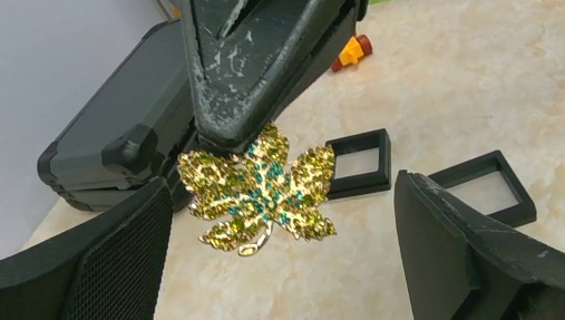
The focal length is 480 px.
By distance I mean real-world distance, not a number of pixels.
pixel (489, 87) to pixel (2, 122) dist:
65 cm
pixel (392, 84) to the brooch seen at (259, 186) dist:
48 cm
pixel (229, 275) to pixel (17, 113) dist:
44 cm
pixel (402, 220) to pixel (245, 128) dist:
5 cm
pixel (489, 87) vs pixel (402, 220) farther:
pixel (489, 87)
the brooch seen at (259, 186) camera distance:
13 cm
